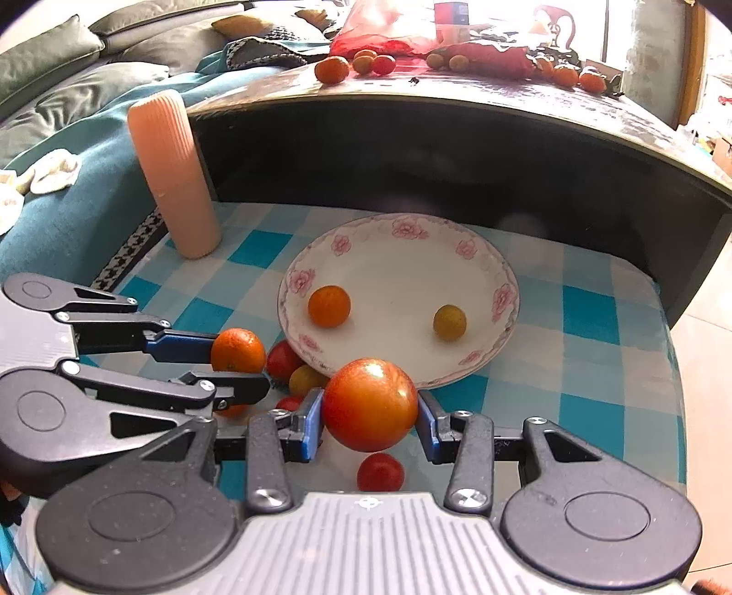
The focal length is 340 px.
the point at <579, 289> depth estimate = 26.8 cm
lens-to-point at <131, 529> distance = 3.9 cm
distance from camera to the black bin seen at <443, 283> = No black bin in view
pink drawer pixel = No pink drawer in this image
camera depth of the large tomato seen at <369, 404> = 11.8 cm
